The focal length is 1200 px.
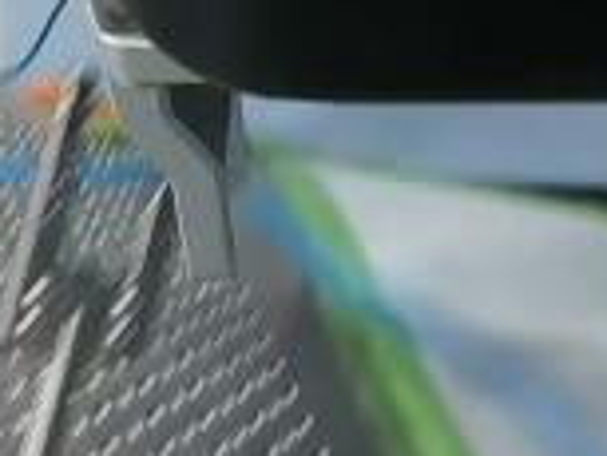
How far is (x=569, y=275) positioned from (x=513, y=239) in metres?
0.042

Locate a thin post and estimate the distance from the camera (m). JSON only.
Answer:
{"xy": [41, 220], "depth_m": 0.251}

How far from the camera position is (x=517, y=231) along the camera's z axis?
2.516ft

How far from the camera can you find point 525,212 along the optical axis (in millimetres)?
810

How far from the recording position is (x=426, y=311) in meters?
0.606

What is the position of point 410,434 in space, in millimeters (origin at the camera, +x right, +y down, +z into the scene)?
(44, 84, 490)

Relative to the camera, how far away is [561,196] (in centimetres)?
87.2

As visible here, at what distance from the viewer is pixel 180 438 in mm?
443

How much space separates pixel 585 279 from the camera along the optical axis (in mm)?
740

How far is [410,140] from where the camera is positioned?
85.3cm

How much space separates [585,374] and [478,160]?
27.1 cm

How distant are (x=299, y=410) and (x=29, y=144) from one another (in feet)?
0.805

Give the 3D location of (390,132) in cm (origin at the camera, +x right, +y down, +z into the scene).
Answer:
(6.2, -6.8, 85.5)

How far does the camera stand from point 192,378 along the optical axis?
0.479m

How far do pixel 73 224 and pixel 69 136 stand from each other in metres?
0.334

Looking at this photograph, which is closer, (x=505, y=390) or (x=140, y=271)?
(x=140, y=271)
